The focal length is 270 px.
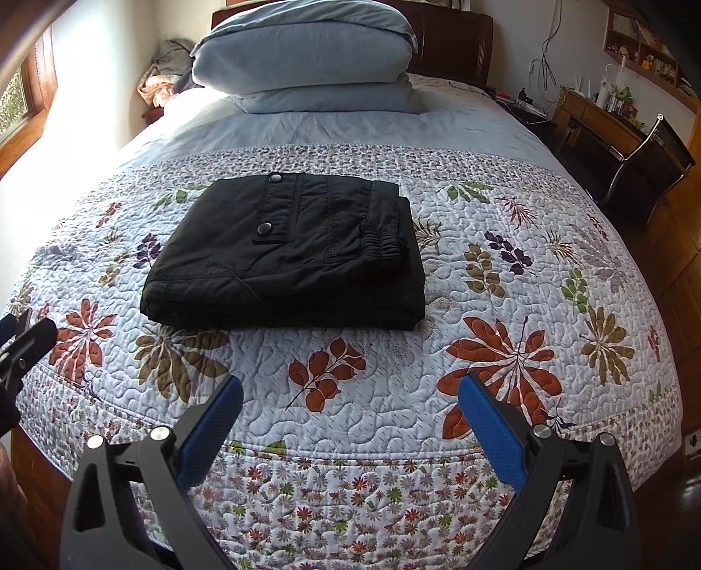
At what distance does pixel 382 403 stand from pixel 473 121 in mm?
936

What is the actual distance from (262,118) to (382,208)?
702 millimetres

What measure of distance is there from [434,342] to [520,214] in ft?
1.103

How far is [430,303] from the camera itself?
1.092ft

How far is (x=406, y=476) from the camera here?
21.9 cm

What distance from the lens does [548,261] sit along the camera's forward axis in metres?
0.362

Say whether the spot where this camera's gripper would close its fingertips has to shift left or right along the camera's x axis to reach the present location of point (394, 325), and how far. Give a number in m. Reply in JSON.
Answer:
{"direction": "right", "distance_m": 0.050}

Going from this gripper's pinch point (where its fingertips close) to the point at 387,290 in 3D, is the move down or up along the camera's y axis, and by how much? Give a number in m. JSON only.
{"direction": "up", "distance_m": 0.047}

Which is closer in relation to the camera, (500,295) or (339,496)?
(339,496)

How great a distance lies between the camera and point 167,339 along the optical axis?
28.6 centimetres

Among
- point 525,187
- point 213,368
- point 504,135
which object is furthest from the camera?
point 504,135

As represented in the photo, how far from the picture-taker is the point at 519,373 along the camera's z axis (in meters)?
0.273

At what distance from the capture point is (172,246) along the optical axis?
30.5cm

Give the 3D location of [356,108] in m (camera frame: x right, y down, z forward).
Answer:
(0.023, -0.614, 0.713)

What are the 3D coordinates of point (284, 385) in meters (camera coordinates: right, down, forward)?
(-0.069, 0.091, 0.271)

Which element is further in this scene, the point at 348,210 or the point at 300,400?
the point at 348,210

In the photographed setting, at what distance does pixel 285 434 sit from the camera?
0.795ft

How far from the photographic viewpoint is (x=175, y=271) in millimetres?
278

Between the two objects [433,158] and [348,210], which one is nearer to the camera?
[348,210]

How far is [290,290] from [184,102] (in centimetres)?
126.8

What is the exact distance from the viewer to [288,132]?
63.9cm

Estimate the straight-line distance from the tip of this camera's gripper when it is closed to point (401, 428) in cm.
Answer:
16.2

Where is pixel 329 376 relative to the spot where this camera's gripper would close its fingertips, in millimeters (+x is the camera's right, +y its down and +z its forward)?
(-22, 45, 149)

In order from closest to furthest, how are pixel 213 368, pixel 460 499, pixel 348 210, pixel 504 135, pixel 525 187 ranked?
pixel 460 499
pixel 213 368
pixel 348 210
pixel 525 187
pixel 504 135

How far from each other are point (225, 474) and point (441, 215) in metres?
0.464

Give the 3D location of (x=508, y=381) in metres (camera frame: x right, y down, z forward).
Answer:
(0.187, 0.097, 0.269)

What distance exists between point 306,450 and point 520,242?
443 millimetres
